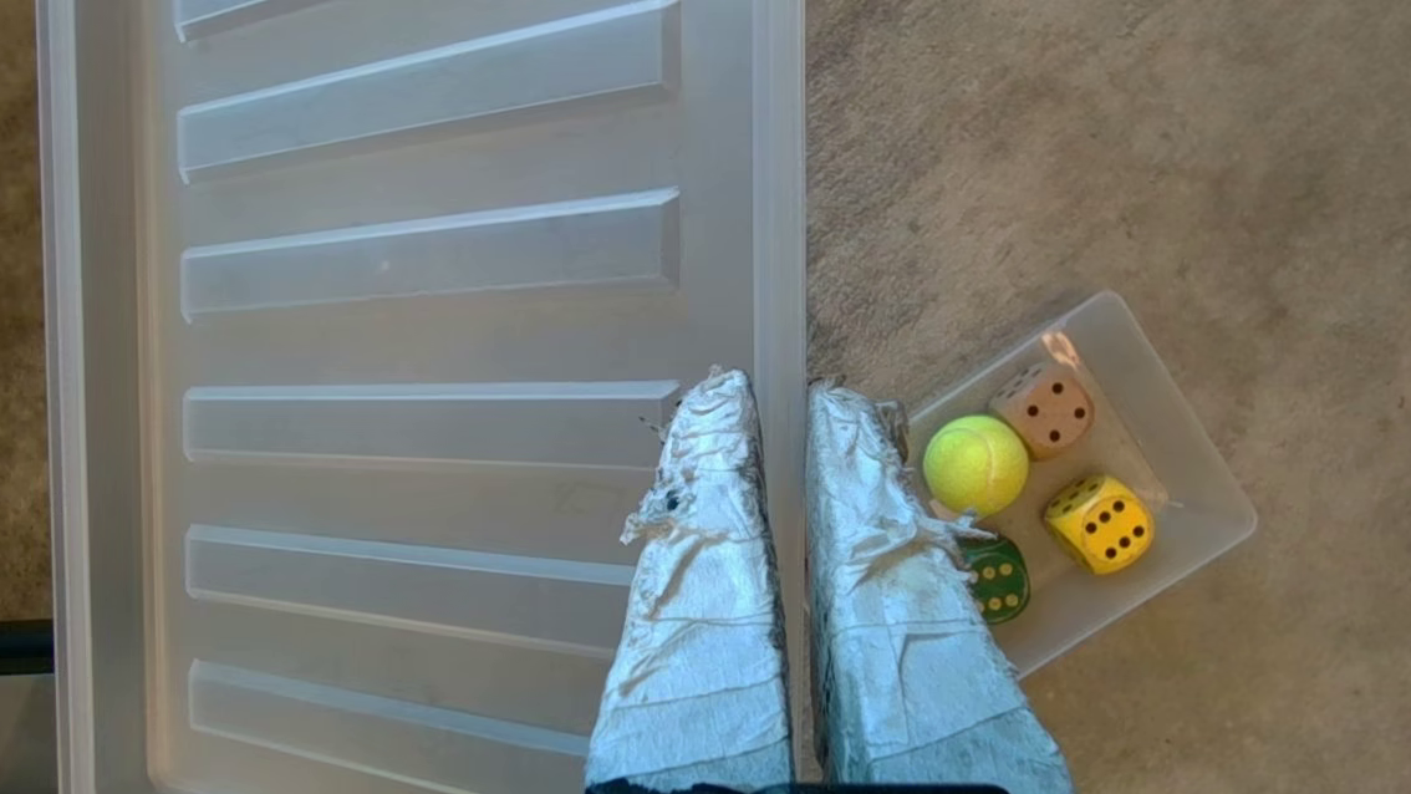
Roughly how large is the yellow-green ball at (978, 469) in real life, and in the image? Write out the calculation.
True span ~ 6.3 cm
Edge pixels: (939, 430), (1011, 502)
Apparent span = sqrt((1011 - 939)**2 + (502 - 430)**2) = 102 px
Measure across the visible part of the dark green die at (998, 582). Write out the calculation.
True span ~ 5.2 cm
Edge pixels: (989, 541), (1007, 620)
Apparent span = sqrt((1007 - 989)**2 + (620 - 541)**2) = 81 px
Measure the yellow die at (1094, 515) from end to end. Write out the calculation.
True span ~ 6.0 cm
Edge pixels: (1071, 484), (1130, 563)
Apparent span = sqrt((1130 - 1071)**2 + (563 - 484)**2) = 99 px
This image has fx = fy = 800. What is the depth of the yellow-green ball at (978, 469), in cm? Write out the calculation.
Depth = focal length * true span / apparent span = 800 * 6.3 / 102 = 49.4 cm
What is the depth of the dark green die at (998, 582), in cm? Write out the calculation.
Depth = focal length * true span / apparent span = 800 * 5.2 / 81 = 51.4 cm
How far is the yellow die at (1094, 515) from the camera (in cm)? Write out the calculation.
Depth = focal length * true span / apparent span = 800 * 6.0 / 99 = 48.5 cm
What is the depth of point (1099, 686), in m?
0.562
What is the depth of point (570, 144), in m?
0.153
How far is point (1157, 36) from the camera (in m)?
0.527
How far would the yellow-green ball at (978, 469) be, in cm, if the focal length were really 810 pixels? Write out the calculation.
Depth = focal length * true span / apparent span = 810 * 6.3 / 102 = 50.0 cm
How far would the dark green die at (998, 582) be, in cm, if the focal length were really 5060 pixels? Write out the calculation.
Depth = focal length * true span / apparent span = 5060 * 5.2 / 81 = 324.8 cm
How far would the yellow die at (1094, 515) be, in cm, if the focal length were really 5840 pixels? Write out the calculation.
Depth = focal length * true span / apparent span = 5840 * 6.0 / 99 = 353.9 cm
